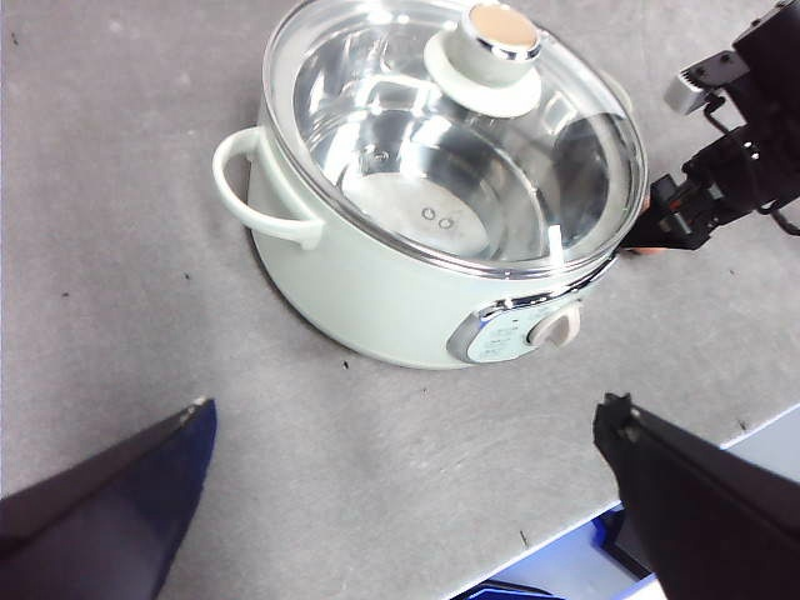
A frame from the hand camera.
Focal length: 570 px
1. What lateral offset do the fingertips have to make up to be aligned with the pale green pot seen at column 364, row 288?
left 0.024 metres
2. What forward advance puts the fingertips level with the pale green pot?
0.177 metres
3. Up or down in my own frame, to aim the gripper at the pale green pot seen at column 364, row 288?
down
